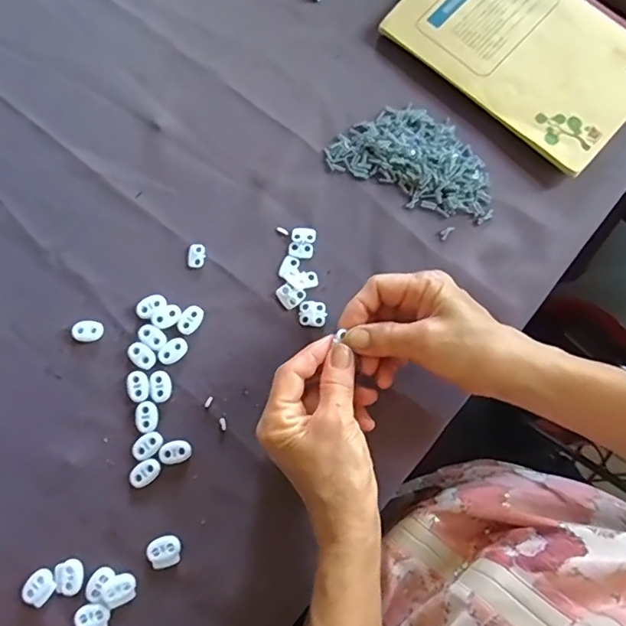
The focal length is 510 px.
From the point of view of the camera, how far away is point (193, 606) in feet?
1.127

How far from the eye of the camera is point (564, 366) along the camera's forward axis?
304 millimetres

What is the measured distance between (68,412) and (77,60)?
1.001 ft

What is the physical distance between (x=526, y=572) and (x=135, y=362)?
0.951ft

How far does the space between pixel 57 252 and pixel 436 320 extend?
0.301 metres

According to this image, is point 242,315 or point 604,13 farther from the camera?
point 604,13

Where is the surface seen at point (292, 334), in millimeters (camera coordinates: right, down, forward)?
(-15, 16, 385)

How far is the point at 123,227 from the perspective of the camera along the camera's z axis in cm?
41.0

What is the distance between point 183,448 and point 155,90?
0.985ft

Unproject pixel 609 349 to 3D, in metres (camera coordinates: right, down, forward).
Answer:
(0.511, 0.063, 0.877)

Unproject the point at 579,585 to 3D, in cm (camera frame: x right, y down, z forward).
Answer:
(14.0, 14.2, 26.6)

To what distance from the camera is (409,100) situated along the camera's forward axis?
16.94 inches

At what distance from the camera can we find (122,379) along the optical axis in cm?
38.0

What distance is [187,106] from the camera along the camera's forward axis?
43.3 cm

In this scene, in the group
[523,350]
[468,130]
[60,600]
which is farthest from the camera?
[468,130]

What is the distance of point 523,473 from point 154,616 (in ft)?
0.973

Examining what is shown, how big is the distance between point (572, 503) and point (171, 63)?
0.473m

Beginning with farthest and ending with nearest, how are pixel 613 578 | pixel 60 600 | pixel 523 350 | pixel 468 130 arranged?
pixel 468 130 > pixel 60 600 > pixel 523 350 > pixel 613 578

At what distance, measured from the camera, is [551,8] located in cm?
43.6

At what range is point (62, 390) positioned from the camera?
0.383 meters

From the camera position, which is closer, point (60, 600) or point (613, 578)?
point (613, 578)

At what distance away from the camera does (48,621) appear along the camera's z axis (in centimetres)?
34.5
